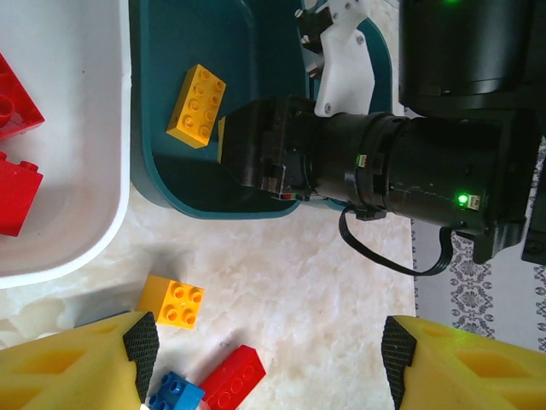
Question: Of the desk at x=299, y=283 and the spot at x=104, y=368, which lies nearer to the camera?
Answer: The spot at x=104, y=368

Question: From the camera's point of view, is the spot at x=136, y=247 or the spot at x=107, y=114 farther away?
Answer: The spot at x=136, y=247

Question: Taking 0.098 m as the threshold, is the spot at x=143, y=177 beyond it from the camera? Write 1 for yes and 0 for no.
Answer: 1

